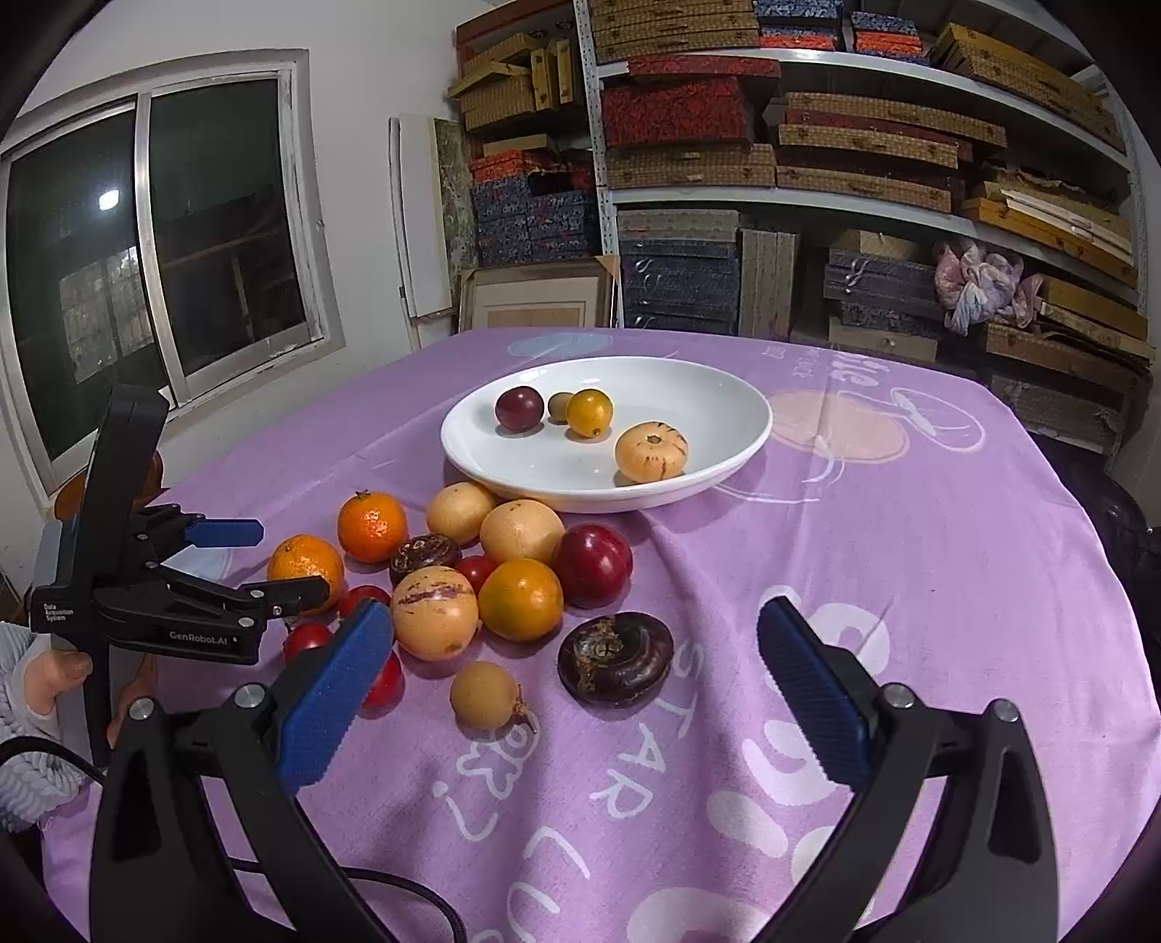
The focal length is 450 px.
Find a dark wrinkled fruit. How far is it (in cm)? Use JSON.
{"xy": [615, 659], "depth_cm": 16.8}
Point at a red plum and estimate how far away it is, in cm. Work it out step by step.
Pixel: (593, 564)
Opposite edges: (579, 608), (606, 526)
Size in pixels = sqrt((606 - 579)**2 + (608 - 526)**2) = 86 px
Actual size ~ 4.2 cm
Depth = focal length * actual size / size in pixels = 450 * 4.2 / 86 = 22.0 cm
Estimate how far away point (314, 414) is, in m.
0.537
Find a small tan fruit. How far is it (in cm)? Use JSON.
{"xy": [483, 695], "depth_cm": 15.5}
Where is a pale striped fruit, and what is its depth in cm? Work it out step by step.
Pixel: (651, 452)
Opposite edges: (615, 459), (687, 444)
Size in pixels = sqrt((687 - 615)**2 + (459 - 444)**2) = 74 px
Actual size ~ 4.7 cm
Depth = focal length * actual size / size in pixels = 450 * 4.7 / 74 = 28.6 cm
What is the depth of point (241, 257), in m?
1.018
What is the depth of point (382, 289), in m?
1.400
